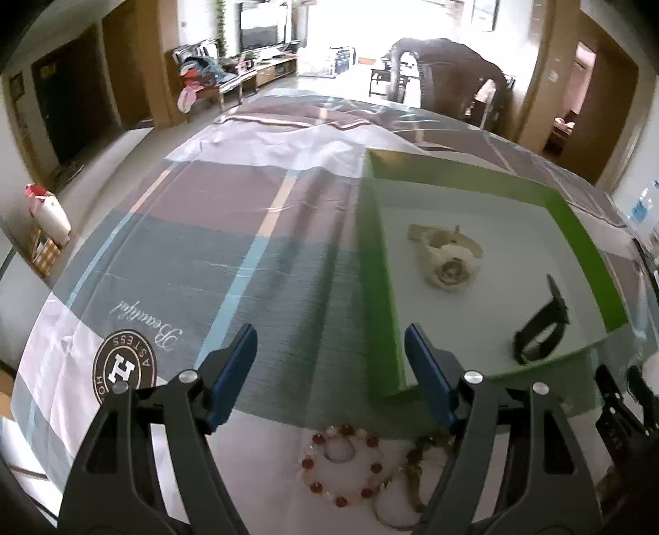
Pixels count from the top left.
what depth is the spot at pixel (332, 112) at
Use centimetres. Roughly 44.8 cm.
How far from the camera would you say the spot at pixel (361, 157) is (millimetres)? Roughly 340 mm from the viewpoint.
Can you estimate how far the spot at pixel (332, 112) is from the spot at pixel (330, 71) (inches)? approx 171.8 in
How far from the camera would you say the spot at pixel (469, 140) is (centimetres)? I'd say 44.5 cm.
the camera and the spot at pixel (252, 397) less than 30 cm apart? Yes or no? yes
